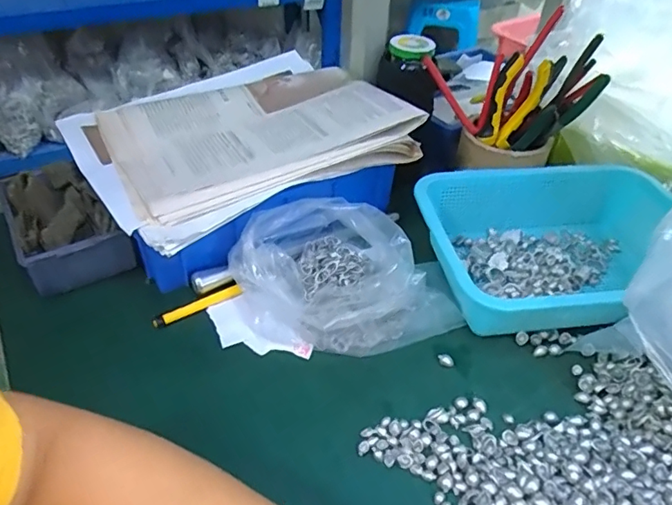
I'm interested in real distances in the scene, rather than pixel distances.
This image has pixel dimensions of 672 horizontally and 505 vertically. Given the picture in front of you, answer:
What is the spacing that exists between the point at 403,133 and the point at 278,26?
1.64 metres

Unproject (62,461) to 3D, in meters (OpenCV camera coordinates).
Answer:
(-0.140, 0.107, 0.263)

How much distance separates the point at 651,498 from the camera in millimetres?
342

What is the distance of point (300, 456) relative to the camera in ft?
1.26

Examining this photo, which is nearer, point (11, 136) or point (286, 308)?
point (286, 308)

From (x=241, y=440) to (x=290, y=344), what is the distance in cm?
9.4

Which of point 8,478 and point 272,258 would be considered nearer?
point 8,478

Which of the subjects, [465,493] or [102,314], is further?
[102,314]

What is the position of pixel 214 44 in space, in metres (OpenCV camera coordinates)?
(-0.488, -0.836, 2.074)

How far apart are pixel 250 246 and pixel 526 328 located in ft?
0.84

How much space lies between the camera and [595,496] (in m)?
0.35

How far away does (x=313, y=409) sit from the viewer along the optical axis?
40.9 cm

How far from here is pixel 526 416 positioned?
1.348 feet

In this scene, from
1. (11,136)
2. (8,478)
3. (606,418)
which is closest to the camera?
(8,478)

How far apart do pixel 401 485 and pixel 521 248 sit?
29.3 cm

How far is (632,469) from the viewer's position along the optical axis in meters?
0.36

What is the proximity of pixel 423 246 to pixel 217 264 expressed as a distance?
0.739ft

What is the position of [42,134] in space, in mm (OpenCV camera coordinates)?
(-1123, -450, 1972)

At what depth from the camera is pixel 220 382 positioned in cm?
42.6

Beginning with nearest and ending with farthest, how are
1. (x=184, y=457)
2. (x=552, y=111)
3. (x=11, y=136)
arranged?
(x=184, y=457) < (x=552, y=111) < (x=11, y=136)

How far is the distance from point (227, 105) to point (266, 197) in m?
0.17

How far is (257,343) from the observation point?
45.4 centimetres

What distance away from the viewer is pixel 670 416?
1.247ft
